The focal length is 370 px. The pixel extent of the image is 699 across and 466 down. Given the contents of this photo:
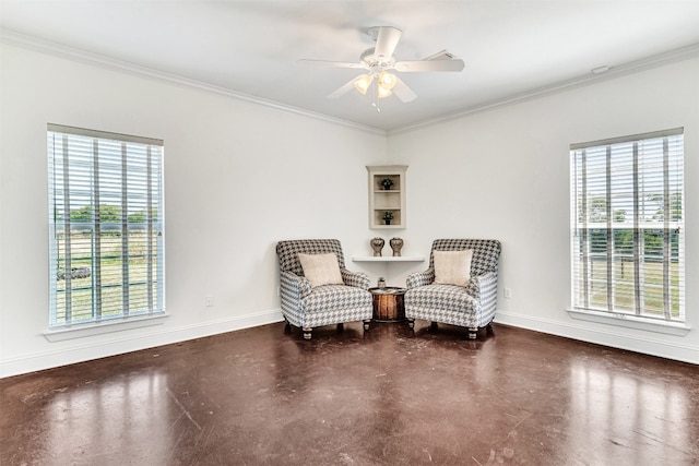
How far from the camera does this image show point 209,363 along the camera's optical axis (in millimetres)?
2971

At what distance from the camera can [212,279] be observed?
378 cm

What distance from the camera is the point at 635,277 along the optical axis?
3.24 metres

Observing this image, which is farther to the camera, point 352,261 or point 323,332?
point 352,261

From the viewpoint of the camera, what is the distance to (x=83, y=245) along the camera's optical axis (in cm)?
302

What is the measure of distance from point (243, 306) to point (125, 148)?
191 cm

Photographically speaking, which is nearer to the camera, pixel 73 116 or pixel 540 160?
pixel 73 116

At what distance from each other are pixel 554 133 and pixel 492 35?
1545 millimetres

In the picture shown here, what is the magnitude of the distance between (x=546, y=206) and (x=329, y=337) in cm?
262

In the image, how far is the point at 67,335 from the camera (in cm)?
294

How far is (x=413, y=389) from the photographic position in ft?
8.12

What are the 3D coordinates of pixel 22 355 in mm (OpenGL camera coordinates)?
(-2450, -916, -2754)

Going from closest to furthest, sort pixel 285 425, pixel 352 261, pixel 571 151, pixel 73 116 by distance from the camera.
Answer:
pixel 285 425 < pixel 73 116 < pixel 571 151 < pixel 352 261

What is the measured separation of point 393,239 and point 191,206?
2.68 meters

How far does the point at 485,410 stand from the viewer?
2166 millimetres

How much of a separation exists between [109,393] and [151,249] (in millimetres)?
1343

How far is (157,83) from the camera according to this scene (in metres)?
3.41

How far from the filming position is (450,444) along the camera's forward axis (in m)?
1.83

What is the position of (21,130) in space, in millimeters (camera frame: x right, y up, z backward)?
(-2457, 768, -2752)

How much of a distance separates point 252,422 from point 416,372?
1.26m

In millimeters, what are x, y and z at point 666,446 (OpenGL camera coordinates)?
(1553, -1048, -1800)

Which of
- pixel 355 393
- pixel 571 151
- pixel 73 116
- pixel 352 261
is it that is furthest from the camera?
pixel 352 261

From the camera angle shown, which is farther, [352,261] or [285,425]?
[352,261]
